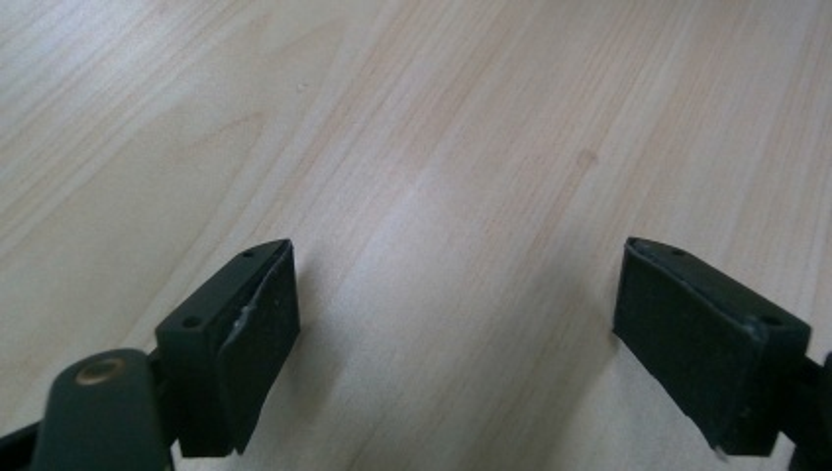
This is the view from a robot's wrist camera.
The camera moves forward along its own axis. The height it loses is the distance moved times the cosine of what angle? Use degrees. 19 deg.
